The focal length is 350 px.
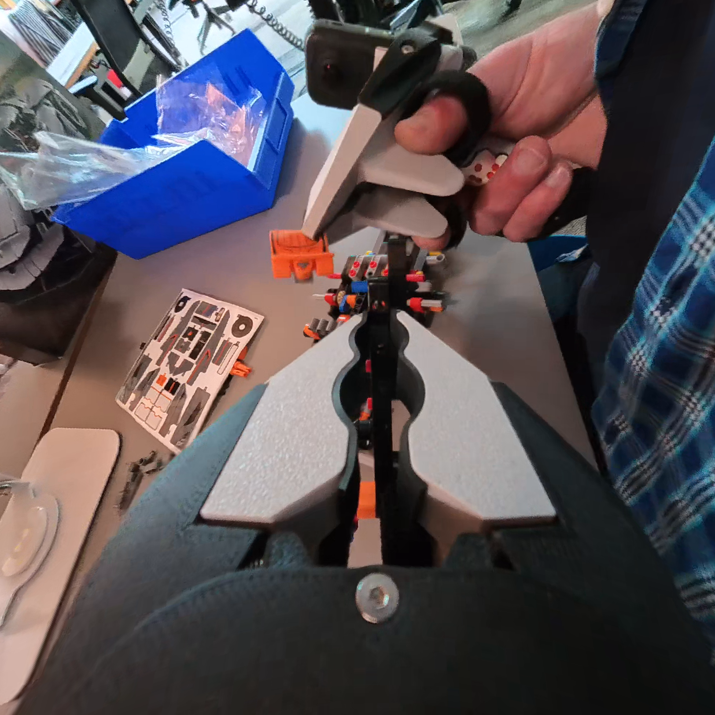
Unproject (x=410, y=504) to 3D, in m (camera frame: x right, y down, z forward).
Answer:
(0.011, 0.030, 0.073)

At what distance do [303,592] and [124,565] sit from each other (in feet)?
0.10

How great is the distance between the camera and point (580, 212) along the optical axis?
182 mm

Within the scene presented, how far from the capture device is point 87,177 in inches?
16.27

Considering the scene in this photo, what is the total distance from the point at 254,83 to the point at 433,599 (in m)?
0.61

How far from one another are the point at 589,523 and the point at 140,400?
435 millimetres

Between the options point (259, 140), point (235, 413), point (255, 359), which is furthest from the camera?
point (259, 140)

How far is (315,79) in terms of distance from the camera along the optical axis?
236mm

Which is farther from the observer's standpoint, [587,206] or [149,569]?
[587,206]

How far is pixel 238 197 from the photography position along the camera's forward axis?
1.386ft

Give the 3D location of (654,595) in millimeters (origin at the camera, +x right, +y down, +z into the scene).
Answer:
(45, 35, 51)

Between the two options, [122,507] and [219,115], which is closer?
[122,507]

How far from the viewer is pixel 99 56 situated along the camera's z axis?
2.16 metres

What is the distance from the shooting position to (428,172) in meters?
0.16

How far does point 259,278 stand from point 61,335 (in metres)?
0.36

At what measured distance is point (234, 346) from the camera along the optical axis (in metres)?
0.35

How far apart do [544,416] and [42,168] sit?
53.7 cm

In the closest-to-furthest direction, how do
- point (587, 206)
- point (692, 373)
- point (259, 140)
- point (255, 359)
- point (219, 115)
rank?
point (692, 373), point (587, 206), point (255, 359), point (259, 140), point (219, 115)

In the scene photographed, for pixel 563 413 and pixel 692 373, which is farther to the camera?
pixel 563 413

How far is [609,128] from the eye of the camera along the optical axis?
0.15 meters

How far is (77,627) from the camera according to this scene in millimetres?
53

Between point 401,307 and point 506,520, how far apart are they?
0.319ft

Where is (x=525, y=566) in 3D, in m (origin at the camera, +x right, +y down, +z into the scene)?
(0.027, 0.033, 0.055)
